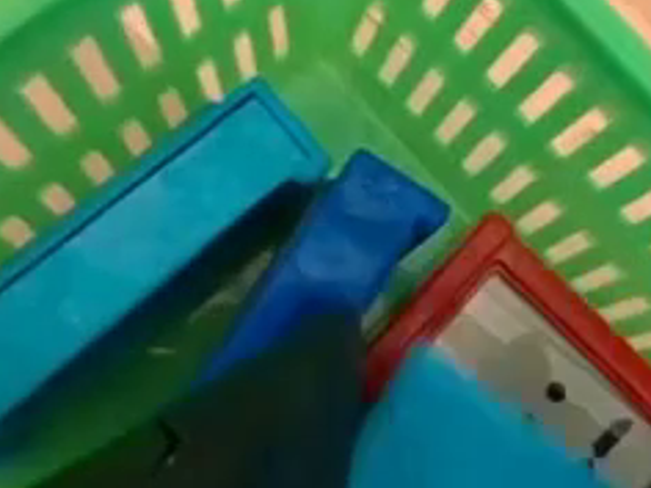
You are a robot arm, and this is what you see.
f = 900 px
Q1. Could you work out the distance between the green basket at x=506, y=111 and the surface at x=473, y=409?
A1. 43 millimeters.

Q2. Now find how far the surface at x=431, y=4 is from the surface at x=599, y=323.
A2. 57 millimeters.

Q3. How much distance separates the camera from the green basket at x=506, y=111?
A3. 127 millimeters.

Q4. Depth-wise, which is further back, the surface at x=635, y=75 or the surface at x=508, y=288?
A4. The surface at x=508, y=288.

Q5. Let me check the distance from the surface at x=508, y=288 to the surface at x=64, y=268.
A5. 65 millimeters.

Q6. Can you tell how far the surface at x=431, y=4 is from the camera?
A6. 123 millimeters.

